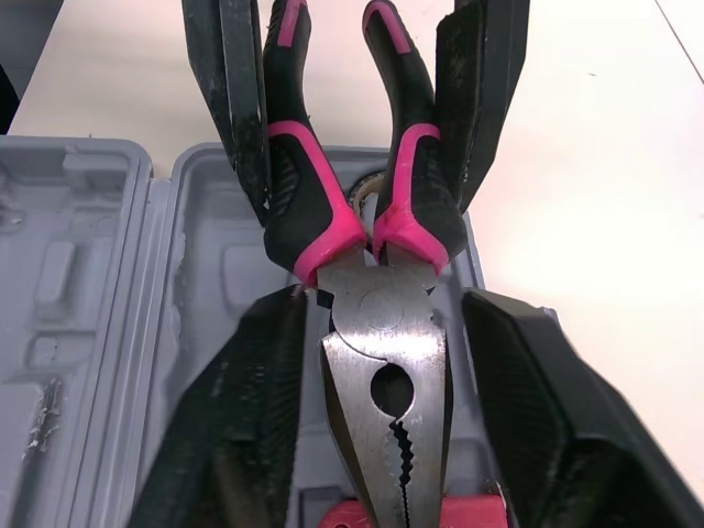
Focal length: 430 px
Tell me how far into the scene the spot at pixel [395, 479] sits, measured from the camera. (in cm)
7.4cm

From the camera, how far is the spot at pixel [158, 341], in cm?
13.9cm

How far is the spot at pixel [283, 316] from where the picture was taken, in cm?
9.0cm

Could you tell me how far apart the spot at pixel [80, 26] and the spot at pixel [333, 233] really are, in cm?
23.3cm

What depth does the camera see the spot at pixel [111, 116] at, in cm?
20.1cm

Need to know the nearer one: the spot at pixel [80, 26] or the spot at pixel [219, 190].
the spot at pixel [219, 190]

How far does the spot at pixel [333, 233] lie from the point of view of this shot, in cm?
8.9cm

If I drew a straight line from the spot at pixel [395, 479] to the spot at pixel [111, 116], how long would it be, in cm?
20.7cm

